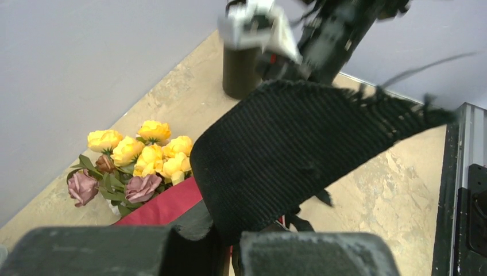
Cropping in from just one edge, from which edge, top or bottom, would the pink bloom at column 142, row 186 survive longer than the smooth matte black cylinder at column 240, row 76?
Top.
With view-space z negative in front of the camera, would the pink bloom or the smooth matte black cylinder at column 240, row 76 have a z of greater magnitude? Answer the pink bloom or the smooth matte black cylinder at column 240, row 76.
The smooth matte black cylinder.
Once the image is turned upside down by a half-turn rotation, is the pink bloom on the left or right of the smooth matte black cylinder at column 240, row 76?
Right.
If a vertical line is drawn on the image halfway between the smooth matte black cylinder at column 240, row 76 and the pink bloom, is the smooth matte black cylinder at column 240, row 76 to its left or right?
Right.
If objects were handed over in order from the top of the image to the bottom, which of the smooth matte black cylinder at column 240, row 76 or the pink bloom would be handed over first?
The smooth matte black cylinder.
